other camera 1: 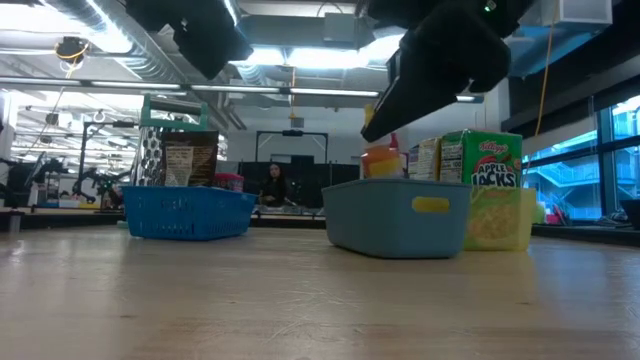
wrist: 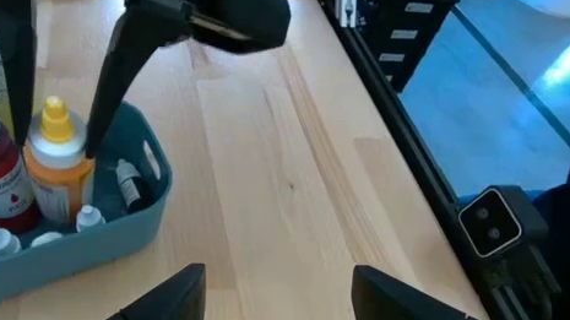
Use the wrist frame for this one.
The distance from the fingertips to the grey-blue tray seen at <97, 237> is 153 millimeters.
